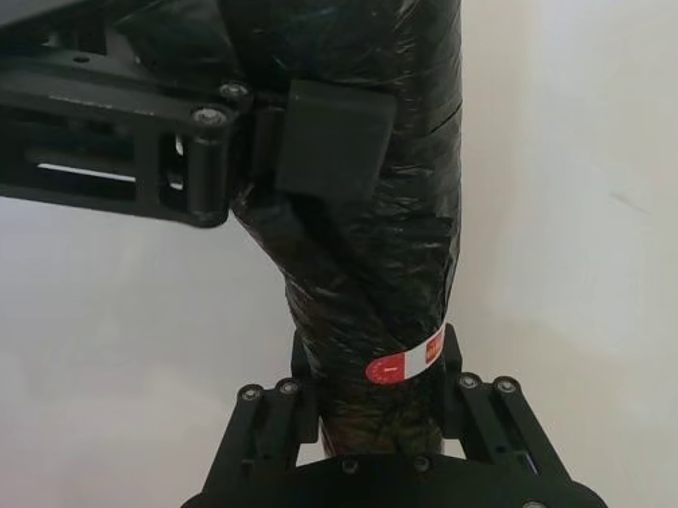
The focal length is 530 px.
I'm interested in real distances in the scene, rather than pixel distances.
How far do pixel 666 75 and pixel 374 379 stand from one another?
0.12m

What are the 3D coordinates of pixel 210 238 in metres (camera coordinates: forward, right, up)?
(0.229, -0.055, 0.007)

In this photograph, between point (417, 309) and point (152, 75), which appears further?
point (417, 309)

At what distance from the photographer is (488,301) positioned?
19.1cm

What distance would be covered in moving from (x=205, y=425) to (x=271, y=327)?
0.07 m

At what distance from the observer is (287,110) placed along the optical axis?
8.9 cm

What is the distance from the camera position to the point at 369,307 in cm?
12.8

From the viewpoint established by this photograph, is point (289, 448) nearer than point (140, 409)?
Yes

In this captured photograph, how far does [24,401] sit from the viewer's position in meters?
0.30

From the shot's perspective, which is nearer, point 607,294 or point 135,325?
point 607,294

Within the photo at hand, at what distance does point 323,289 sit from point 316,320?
0.041 ft

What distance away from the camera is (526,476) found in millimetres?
109

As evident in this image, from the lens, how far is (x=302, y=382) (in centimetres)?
15.1

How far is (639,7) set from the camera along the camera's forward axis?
5.67 inches

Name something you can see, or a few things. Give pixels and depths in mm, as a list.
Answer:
- garbage bag [420,161]: 107 mm

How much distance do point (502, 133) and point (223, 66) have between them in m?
0.11

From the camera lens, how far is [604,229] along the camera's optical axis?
0.17m

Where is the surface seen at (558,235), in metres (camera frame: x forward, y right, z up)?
(0.176, 0.074, 0.006)
